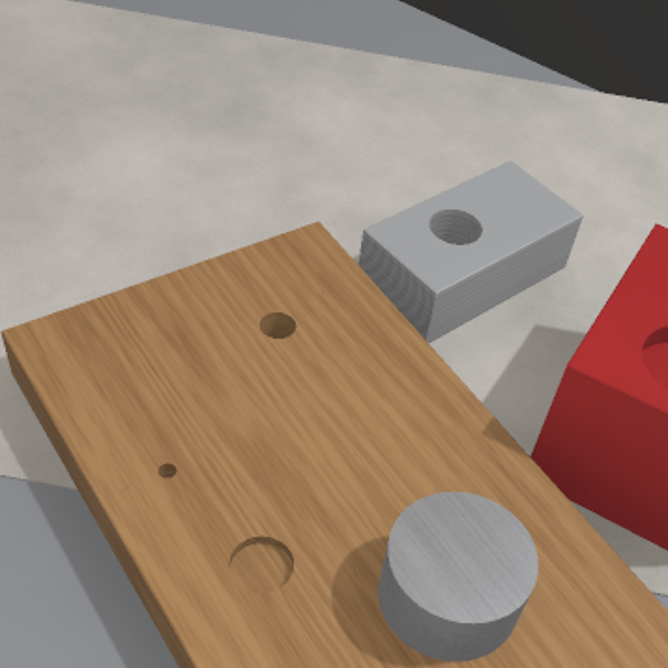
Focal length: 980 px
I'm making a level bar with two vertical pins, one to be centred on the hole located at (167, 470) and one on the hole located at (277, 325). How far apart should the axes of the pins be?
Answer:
7 cm.
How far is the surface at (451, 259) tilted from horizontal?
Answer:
0 degrees.
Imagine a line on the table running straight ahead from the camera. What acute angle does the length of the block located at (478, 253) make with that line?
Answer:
47 degrees.
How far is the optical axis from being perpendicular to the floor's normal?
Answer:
46 degrees.
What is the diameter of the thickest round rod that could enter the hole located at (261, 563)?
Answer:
2 cm.
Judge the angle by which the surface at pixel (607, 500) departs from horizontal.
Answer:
90 degrees.
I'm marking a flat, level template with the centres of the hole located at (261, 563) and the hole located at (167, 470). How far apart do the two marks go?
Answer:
4 cm.
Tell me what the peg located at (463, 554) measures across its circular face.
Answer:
4 cm.
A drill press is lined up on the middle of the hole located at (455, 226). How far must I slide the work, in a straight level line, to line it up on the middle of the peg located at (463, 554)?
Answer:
15 cm.
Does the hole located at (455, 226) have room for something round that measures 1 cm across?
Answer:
Yes.
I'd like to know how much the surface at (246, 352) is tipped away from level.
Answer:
0 degrees.
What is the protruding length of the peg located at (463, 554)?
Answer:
2 cm.
